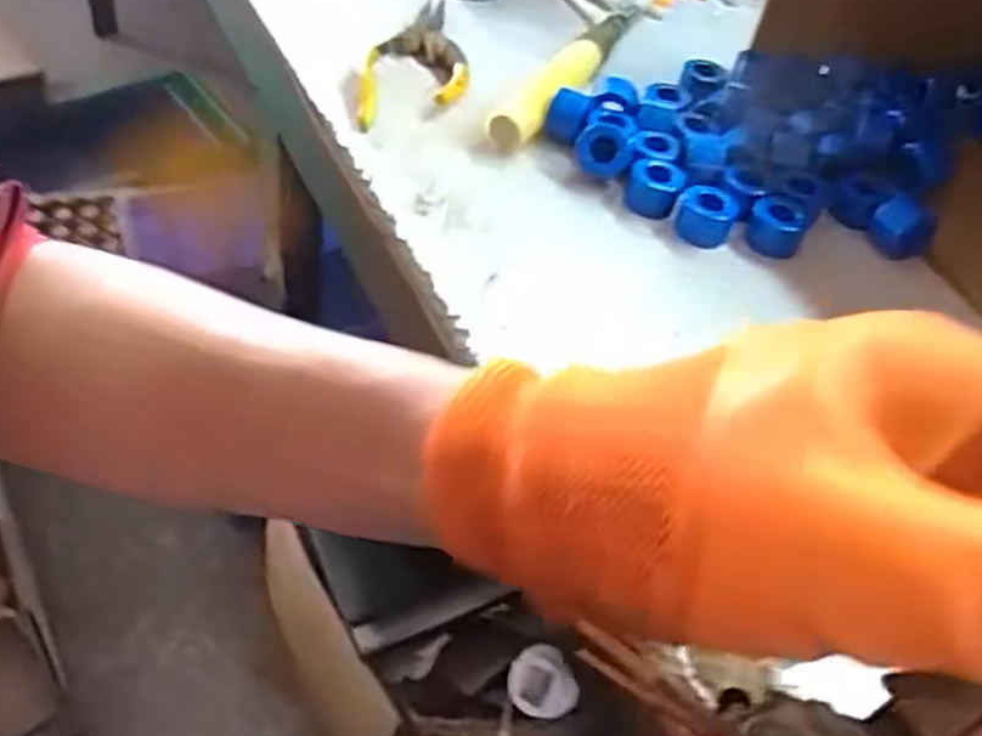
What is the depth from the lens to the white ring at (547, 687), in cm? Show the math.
Opposite edges: (542, 643), (542, 721)
Actual size parallel to the image plane: about 5.7 cm
Size in pixels = 721 - 643 = 78 px
Focal length: about 900 px
Depth = focal length * actual size / size in pixels = 900 * 5.7 / 78 = 65.8 cm
